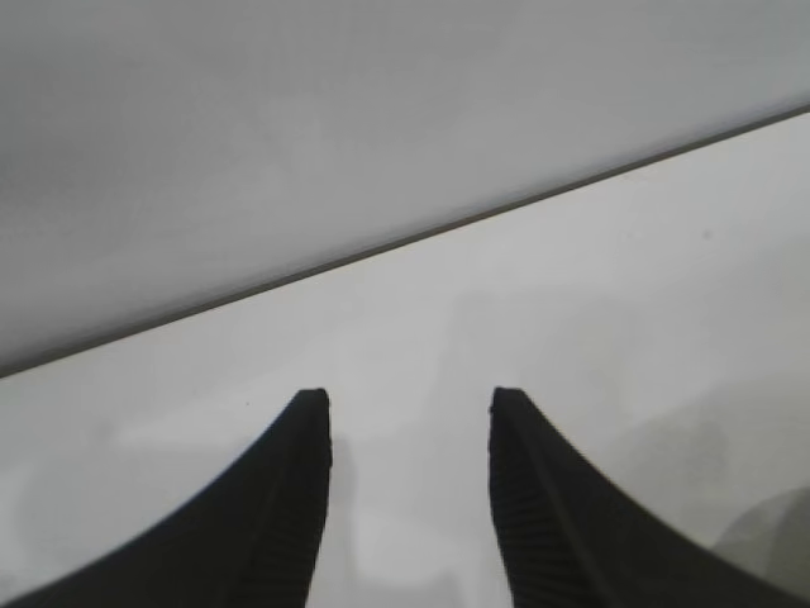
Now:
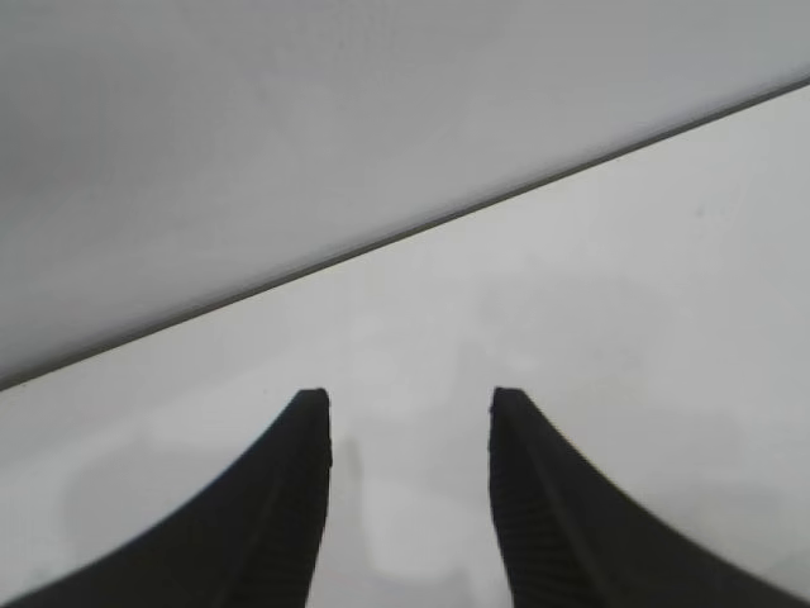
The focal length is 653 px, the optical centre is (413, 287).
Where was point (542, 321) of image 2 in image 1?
[528, 334]
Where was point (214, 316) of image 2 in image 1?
[200, 318]
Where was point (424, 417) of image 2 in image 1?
[410, 427]
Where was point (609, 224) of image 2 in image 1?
[594, 243]
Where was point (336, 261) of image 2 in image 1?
[324, 269]
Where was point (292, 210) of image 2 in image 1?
[287, 214]
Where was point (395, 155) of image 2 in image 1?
[392, 163]
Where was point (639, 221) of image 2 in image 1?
[623, 240]
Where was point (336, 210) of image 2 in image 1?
[329, 217]
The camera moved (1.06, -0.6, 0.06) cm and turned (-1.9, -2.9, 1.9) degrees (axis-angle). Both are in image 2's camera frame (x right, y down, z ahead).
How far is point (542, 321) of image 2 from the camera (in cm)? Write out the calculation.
Same point in image 1: (528, 334)
Lens distortion: small
Without the rotation = (528, 334) rotated by (1.9, 2.9, -1.9) degrees = (563, 308)
Parallax in x = 563 - 542 = 21 px
Pixels from centre = 563 - 413 = 150 px
Depth = (focal length × move right - pixels from centre × move ahead) / parallax = (653 × 1.06 - 150 × 0.06) / 21 = (692.18 - 9) / 21 = 683.18 / 21 = 32.5 cm
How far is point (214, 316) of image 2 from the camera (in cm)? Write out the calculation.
Same point in image 1: (200, 318)
Lens distortion: small
Without the rotation = (200, 318) rotated by (1.9, 2.9, -1.9) degrees = (237, 302)
Parallax in x = 237 - 214 = 23 px
Pixels from centre = 237 - 413 = -176 px
Depth = (focal length × move right - pixels from centre × move ahead) / parallax = (653 × 1.06 - (-176) × 0.06) / 23 = (692.18 - (-10.56)) / 23 = 702.74 / 23 = 30.6 cm
